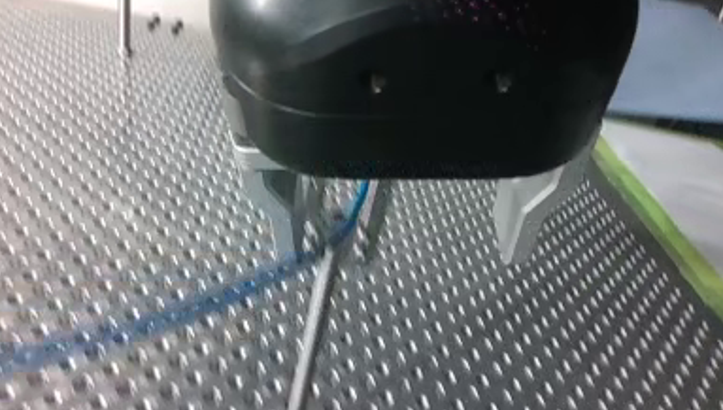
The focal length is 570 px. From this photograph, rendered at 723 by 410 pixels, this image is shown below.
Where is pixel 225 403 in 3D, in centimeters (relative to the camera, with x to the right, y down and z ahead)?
(-6.6, 9.7, 27.8)

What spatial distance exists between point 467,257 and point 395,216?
2.72 inches

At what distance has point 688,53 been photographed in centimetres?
101.8

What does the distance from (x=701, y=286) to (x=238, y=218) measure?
38.6 cm

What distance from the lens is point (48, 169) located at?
0.415 metres

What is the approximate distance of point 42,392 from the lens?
0.261 meters

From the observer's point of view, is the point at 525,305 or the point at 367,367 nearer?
the point at 367,367

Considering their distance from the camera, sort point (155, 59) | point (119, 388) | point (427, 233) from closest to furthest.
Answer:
point (119, 388)
point (427, 233)
point (155, 59)

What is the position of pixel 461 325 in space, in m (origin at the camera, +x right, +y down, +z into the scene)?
(0.064, 0.078, 0.368)

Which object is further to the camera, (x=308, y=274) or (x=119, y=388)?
(x=308, y=274)

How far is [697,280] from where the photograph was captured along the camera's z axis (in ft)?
1.614

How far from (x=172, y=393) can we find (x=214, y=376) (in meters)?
0.021

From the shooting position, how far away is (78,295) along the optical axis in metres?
0.319

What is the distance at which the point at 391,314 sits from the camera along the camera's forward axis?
14.39 inches

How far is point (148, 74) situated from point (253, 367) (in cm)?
41.1

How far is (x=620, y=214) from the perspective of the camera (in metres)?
0.572

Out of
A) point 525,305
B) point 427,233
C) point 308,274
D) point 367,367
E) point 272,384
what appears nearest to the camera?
point 272,384

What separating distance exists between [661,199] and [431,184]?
282 mm

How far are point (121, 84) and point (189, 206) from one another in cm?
22.8

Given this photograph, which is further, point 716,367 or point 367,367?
point 716,367

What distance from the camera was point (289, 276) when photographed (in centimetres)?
37.2

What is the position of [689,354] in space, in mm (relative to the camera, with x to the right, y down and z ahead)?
(228, 104, 397)

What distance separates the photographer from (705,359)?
1.296 ft
